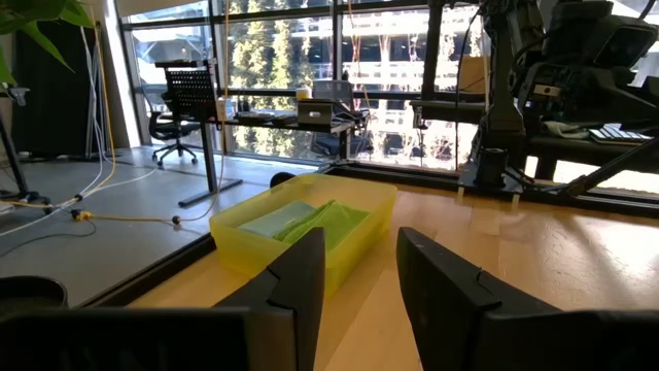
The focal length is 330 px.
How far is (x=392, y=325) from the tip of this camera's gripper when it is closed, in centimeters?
28.0

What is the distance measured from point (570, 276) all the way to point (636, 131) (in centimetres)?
19.4

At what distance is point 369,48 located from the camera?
3.260m

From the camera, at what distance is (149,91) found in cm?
454.7

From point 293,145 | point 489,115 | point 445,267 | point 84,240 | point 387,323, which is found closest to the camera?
point 445,267

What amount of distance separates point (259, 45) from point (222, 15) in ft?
1.816

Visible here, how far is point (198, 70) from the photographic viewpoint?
7.565 feet

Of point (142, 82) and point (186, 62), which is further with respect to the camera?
point (142, 82)

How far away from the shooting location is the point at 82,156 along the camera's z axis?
4.065m

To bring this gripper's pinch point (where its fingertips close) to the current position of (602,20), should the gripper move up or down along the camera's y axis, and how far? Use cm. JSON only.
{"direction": "up", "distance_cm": 21.4}

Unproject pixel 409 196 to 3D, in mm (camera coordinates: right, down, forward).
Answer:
(166, 16, 722)

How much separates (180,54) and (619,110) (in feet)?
15.078

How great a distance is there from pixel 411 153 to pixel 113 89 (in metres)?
4.006

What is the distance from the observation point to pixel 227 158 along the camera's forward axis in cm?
440.9

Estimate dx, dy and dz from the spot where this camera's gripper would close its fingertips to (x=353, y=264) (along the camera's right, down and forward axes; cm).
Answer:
(1.8, 8.2, 33.8)

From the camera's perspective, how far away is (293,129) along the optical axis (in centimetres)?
221.3

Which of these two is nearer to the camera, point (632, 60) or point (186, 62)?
point (632, 60)

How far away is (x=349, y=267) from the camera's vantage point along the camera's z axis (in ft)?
1.433

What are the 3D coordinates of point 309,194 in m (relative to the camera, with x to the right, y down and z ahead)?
(-0.044, 0.010, 0.633)

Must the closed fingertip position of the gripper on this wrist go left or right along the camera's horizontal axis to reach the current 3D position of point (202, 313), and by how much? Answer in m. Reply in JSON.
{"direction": "left", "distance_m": 0.024}

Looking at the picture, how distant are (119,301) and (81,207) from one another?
3.141 m

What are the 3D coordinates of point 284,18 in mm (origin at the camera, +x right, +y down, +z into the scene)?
(-501, -1793, 3481)

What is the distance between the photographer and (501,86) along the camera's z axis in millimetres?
662

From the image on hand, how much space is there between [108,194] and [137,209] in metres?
0.603

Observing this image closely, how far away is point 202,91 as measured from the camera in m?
2.352

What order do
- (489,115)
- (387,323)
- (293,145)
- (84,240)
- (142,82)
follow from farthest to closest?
(142,82)
(293,145)
(84,240)
(489,115)
(387,323)

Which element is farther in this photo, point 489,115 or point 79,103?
point 79,103
